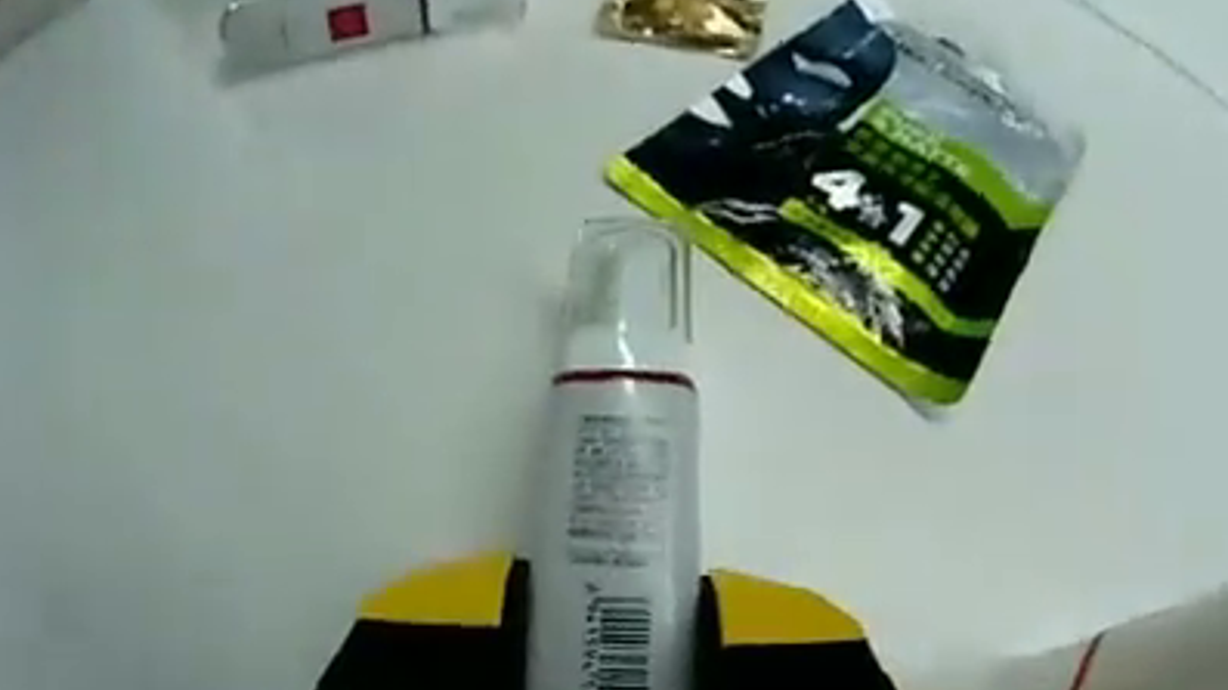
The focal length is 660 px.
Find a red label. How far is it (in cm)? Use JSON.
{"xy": [351, 17], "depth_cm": 22.2}
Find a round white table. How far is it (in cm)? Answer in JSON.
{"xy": [214, 366], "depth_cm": 14.9}
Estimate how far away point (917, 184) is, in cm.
19.0
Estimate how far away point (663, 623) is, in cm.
9.2
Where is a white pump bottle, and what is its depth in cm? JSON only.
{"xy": [610, 521], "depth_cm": 10.2}
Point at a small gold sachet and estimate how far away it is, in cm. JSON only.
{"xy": [685, 4], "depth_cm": 25.4}
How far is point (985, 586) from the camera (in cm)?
12.0
